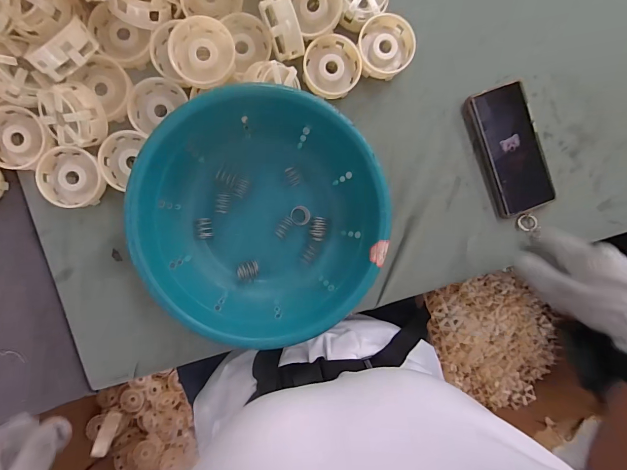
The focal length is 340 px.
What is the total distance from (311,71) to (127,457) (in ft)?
4.031

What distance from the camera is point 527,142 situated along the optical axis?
0.485 m

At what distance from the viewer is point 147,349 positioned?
40.9 centimetres

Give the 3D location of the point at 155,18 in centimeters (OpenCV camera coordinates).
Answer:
(-17.3, -23.7, 37.1)

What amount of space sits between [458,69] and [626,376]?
393 mm

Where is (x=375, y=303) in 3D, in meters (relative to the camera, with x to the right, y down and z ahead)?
(0.083, 0.093, 0.457)

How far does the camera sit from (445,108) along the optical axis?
0.465 metres

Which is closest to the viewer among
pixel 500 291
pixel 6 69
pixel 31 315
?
pixel 6 69

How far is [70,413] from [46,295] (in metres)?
0.706

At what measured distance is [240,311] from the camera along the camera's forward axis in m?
0.387

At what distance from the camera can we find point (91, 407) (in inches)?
38.83

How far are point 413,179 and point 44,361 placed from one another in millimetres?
524

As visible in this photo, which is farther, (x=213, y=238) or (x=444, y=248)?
(x=444, y=248)

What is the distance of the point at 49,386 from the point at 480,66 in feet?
2.286

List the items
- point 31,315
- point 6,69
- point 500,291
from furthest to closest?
1. point 500,291
2. point 31,315
3. point 6,69

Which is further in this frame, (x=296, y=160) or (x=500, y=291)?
(x=500, y=291)

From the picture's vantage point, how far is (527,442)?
239 mm

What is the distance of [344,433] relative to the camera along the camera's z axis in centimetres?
25.6

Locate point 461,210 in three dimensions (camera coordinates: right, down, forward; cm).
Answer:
(20.2, -3.2, 47.9)

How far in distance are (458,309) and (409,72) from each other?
23.08 inches

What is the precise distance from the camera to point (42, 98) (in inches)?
13.51

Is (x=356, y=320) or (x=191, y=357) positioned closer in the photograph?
(x=191, y=357)

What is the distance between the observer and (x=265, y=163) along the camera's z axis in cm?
42.7
